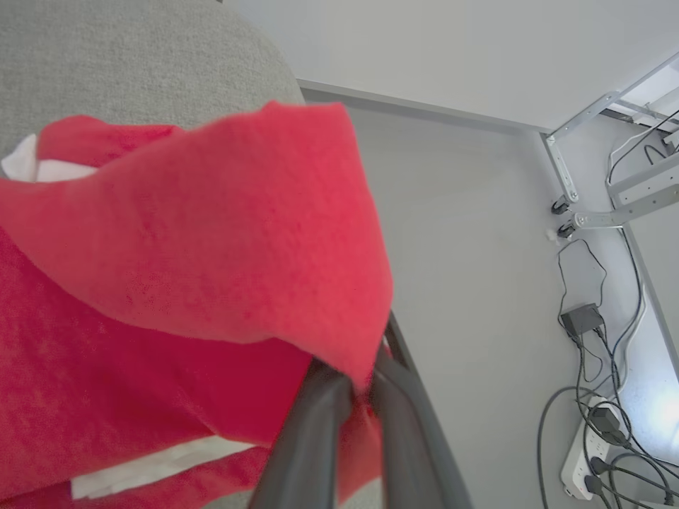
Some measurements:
From the lens, the spot at (7, 49) is about 21.3cm away.
The spot at (7, 142) appears at a camera distance of 18.8cm.
The spot at (93, 66) sits 23.5cm from the camera.
